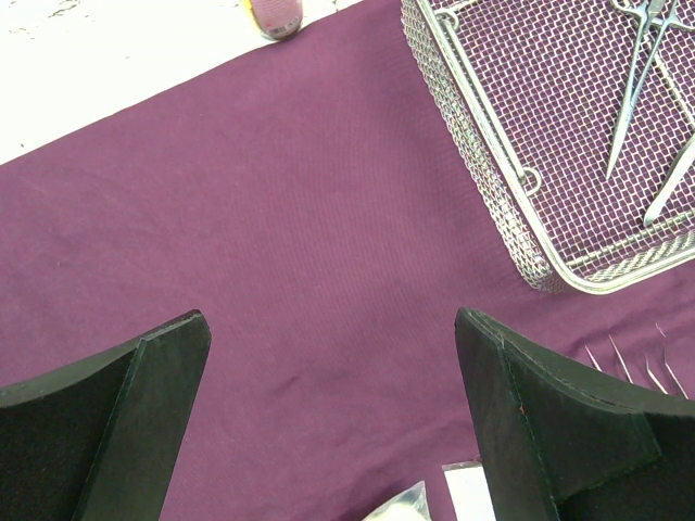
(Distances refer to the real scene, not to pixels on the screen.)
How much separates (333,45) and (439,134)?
106 mm

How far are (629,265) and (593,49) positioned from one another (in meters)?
0.17

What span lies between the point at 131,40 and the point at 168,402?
32.3 cm

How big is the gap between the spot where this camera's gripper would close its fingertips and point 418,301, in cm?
15.4

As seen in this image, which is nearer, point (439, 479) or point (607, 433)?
point (607, 433)

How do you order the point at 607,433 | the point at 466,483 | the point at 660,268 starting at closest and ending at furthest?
the point at 607,433
the point at 660,268
the point at 466,483

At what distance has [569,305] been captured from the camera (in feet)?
0.95

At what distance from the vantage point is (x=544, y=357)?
0.316ft

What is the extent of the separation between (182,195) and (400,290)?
6.73 inches

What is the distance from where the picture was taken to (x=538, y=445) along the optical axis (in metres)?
0.09

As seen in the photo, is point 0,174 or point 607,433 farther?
point 0,174

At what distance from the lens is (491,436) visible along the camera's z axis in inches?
4.51

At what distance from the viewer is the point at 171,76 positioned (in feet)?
1.06

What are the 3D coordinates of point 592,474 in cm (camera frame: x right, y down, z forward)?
(3.9, 3.3, 6.7)

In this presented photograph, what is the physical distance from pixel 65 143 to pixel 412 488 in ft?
1.13

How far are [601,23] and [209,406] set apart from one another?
0.40 m

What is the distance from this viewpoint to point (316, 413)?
11.27 inches

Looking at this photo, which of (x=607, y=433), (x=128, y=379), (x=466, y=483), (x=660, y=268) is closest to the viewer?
(x=607, y=433)

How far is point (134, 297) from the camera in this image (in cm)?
30.0

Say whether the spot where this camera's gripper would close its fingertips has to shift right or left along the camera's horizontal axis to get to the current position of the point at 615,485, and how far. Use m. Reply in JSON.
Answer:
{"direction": "right", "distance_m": 0.047}

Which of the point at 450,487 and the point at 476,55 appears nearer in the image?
the point at 450,487

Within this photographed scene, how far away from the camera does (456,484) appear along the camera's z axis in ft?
0.91

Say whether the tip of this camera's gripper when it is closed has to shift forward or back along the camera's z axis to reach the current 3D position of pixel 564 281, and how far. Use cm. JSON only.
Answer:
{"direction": "forward", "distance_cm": 8.1}

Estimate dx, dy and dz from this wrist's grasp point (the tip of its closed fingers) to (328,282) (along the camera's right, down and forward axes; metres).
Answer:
(-0.009, -0.007, 0.148)

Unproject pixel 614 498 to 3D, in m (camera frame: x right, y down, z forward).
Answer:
(0.041, 0.036, 0.065)

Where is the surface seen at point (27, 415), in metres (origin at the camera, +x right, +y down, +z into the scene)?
(-0.050, 0.023, 0.066)

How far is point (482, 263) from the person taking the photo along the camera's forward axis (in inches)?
11.62
